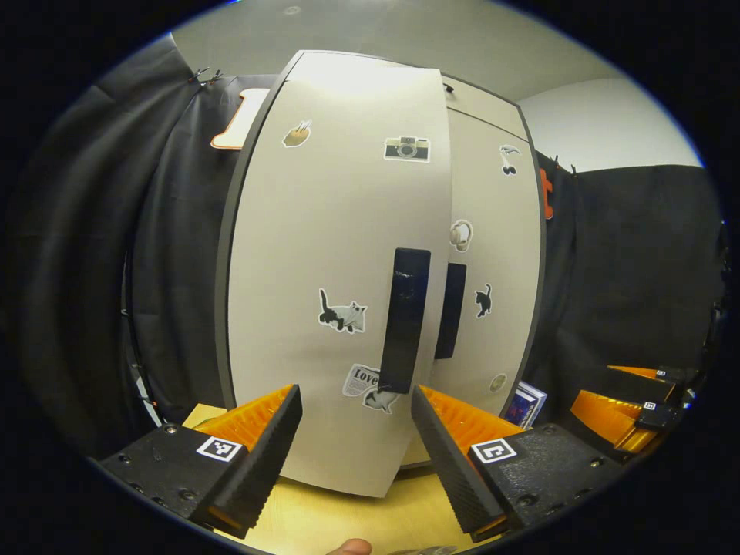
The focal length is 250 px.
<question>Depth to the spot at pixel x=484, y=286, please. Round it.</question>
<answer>33 centimetres</answer>
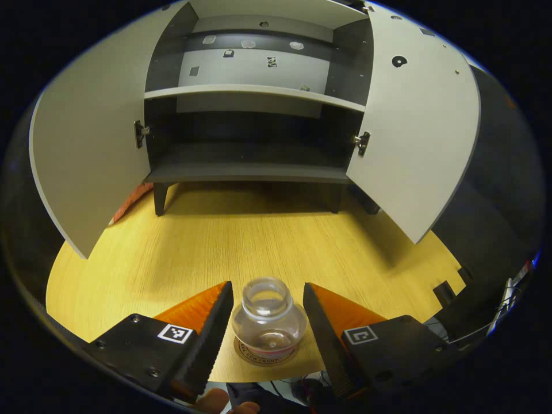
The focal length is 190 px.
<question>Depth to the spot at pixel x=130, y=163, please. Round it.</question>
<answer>21 centimetres</answer>
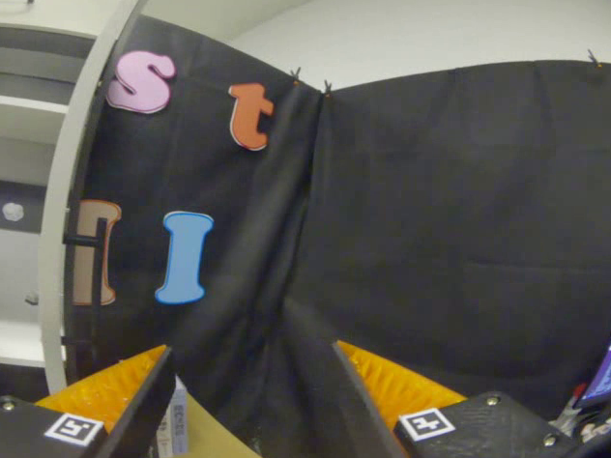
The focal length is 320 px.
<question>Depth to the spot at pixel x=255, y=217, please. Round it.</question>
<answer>95 centimetres</answer>
